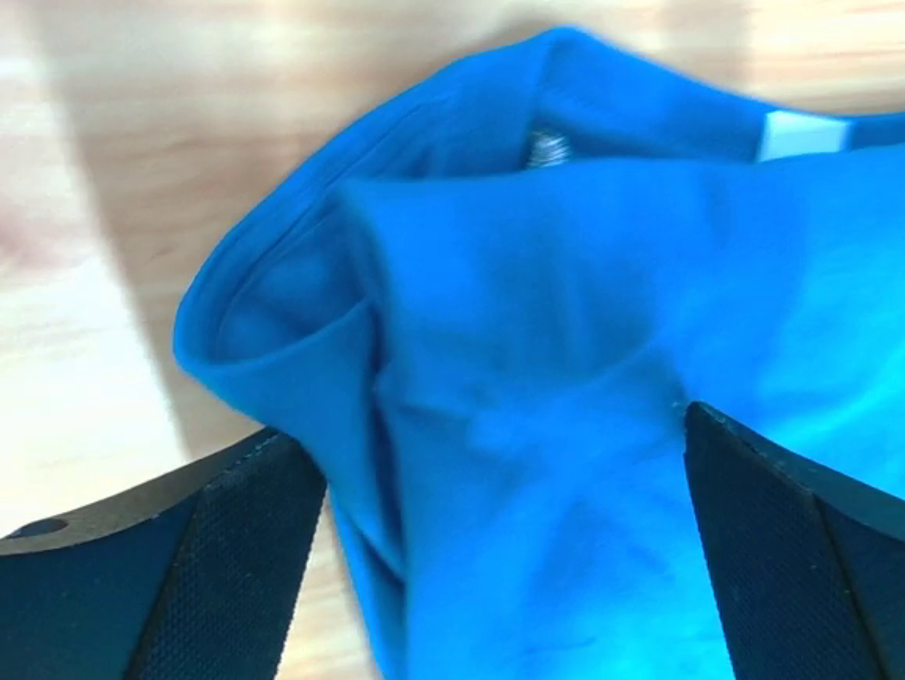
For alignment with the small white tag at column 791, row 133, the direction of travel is right.
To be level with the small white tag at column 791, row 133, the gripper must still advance 5.6 cm.
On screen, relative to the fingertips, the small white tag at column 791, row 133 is higher.
